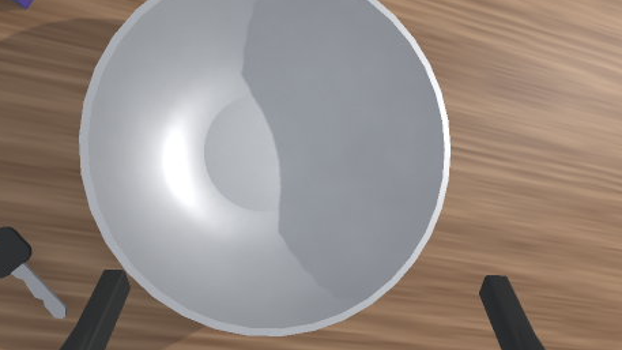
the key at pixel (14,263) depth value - 19 cm
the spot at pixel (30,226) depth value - 20 cm
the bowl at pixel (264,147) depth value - 22 cm
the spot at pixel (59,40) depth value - 20 cm
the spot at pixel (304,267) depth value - 21 cm
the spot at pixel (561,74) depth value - 28 cm
